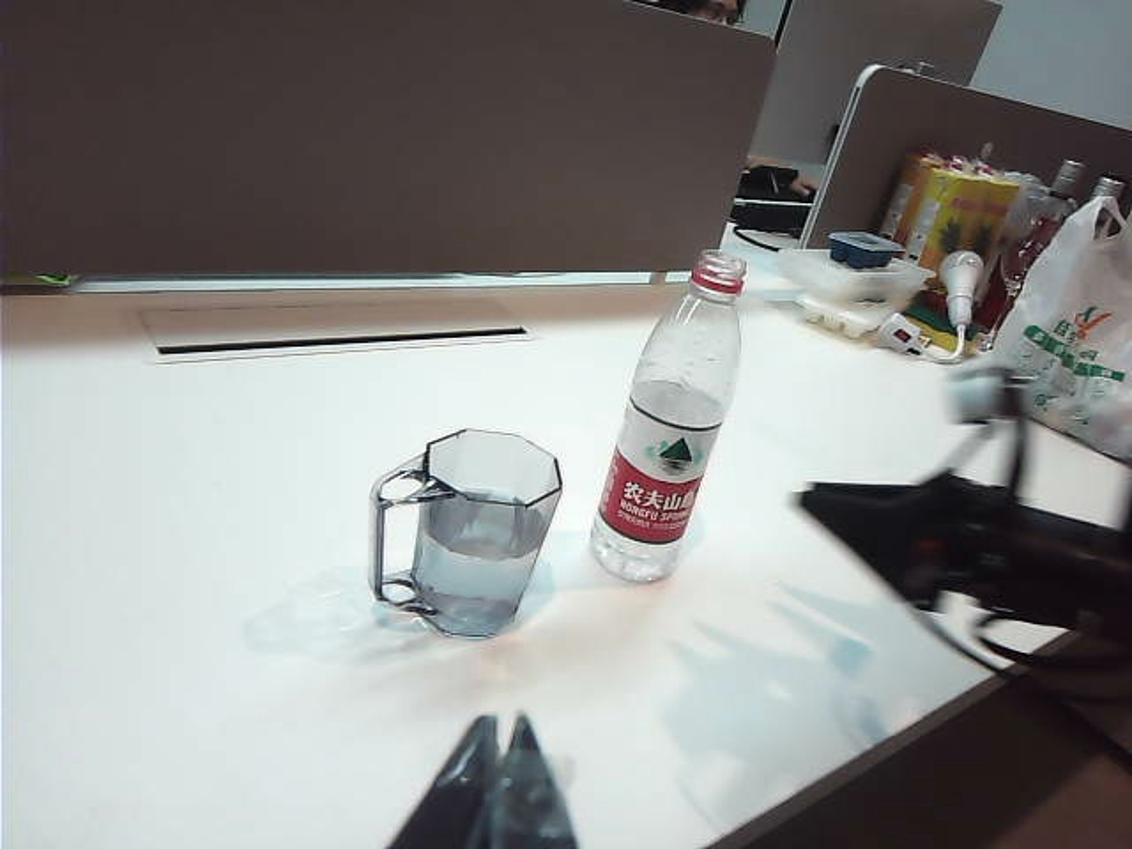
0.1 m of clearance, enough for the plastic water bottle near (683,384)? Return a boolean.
True
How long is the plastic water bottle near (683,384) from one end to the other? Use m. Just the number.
0.231
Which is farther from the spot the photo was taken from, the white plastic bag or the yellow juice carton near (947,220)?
yellow juice carton
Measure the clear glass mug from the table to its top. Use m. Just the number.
0.102
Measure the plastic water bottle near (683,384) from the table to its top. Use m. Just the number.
0.220
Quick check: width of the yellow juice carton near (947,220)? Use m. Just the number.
0.097
